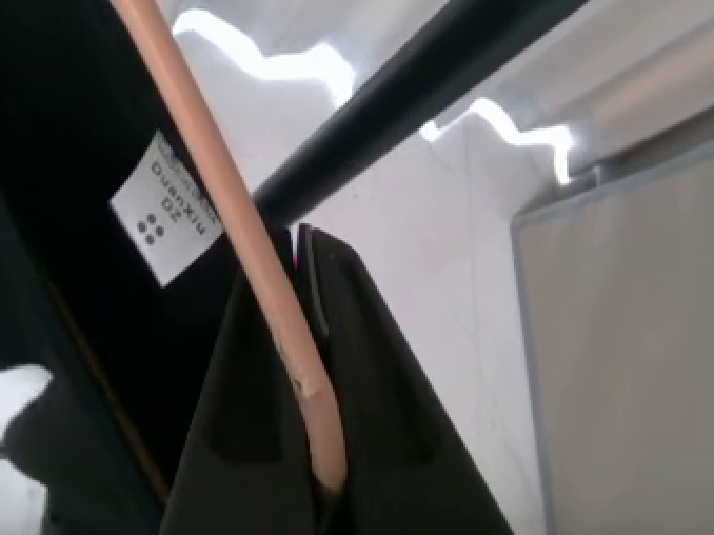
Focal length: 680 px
| more distant of the spot at pixel column 491, row 45 / the spot at pixel column 418, row 236 | spot at pixel column 418, row 236 |
| distance from camera to the spot at pixel column 630, row 83 (centimetres) | 145 |
| estimated depth of the spot at pixel column 544, row 365 (centimetres) | 146 |
| the spot at pixel column 586, row 413 depth (from camera) (centimetres) | 137 |
